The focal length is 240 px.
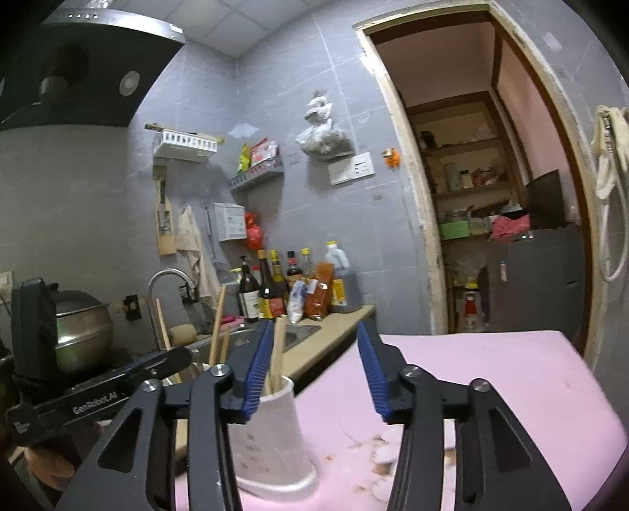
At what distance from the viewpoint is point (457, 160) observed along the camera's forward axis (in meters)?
1.671

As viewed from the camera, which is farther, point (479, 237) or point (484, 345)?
point (479, 237)

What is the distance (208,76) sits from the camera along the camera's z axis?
0.939 m

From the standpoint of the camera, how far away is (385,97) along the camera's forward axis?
72.8 centimetres

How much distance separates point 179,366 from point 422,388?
0.554 ft

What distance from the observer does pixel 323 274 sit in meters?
0.831

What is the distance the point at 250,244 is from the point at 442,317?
2.727ft

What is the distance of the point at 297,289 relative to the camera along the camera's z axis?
33.61 inches

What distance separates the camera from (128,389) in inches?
3.79

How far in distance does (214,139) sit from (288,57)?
2.025 feet

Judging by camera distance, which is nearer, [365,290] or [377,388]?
[377,388]

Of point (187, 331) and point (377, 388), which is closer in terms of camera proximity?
point (377, 388)

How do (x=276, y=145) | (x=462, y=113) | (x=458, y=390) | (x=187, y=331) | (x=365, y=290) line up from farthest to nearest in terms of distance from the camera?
(x=462, y=113) > (x=276, y=145) > (x=365, y=290) > (x=187, y=331) > (x=458, y=390)

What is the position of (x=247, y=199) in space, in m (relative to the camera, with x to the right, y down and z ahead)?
(-0.317, -0.309, 1.127)

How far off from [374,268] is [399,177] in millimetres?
336

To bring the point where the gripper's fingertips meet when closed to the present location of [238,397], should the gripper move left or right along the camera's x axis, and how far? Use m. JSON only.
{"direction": "left", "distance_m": 0.026}

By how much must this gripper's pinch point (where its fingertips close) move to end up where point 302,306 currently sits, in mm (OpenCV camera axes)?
(-34, 115, 702)

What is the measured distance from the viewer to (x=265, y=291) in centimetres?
85.9

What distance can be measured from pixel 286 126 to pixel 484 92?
1806 mm

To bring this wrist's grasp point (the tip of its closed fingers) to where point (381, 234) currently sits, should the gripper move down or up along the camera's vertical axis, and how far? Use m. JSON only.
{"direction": "up", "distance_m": 0.135}

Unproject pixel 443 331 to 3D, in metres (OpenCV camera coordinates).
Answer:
(0.470, 0.247, 0.750)

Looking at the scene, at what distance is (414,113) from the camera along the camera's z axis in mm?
1725

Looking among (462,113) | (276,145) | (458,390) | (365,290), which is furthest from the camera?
(462,113)

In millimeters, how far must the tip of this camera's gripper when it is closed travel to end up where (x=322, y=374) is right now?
341

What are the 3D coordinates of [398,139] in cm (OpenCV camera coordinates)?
(30.5, -43.3, 73.5)

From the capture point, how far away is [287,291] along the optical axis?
93.2cm

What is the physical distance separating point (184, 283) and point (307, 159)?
689 mm
